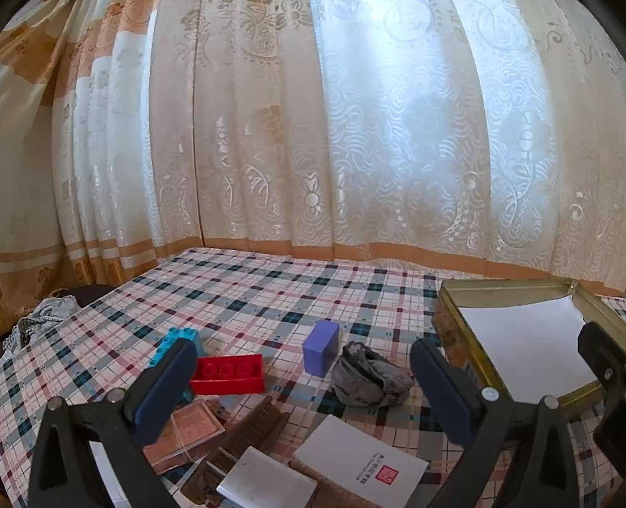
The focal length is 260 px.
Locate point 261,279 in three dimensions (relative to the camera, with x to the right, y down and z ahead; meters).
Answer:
(-0.084, 0.041, 0.409)

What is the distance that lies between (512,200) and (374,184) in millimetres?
243

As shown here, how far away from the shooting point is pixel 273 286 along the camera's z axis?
1.259 ft

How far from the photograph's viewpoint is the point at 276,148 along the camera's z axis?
43.3 cm

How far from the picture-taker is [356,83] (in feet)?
1.113

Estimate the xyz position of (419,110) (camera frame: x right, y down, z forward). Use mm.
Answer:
(174, -235, 345)

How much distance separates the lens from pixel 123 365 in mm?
203

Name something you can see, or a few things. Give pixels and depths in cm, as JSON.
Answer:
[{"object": "bench", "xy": [268, 291], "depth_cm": 37.1}, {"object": "curtain", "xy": [352, 128], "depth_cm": 36.6}]

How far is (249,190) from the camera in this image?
1.570 ft

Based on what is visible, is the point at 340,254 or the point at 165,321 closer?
the point at 165,321

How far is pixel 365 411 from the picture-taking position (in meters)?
0.173

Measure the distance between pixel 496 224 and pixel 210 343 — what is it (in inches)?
18.09

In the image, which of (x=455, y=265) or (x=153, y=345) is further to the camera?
(x=455, y=265)

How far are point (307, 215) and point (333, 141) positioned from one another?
0.141 metres

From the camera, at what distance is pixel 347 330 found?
275 millimetres

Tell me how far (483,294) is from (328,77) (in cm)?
38.8

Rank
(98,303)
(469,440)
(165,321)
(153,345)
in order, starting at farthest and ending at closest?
1. (98,303)
2. (165,321)
3. (153,345)
4. (469,440)

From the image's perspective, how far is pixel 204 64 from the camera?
1.271 ft
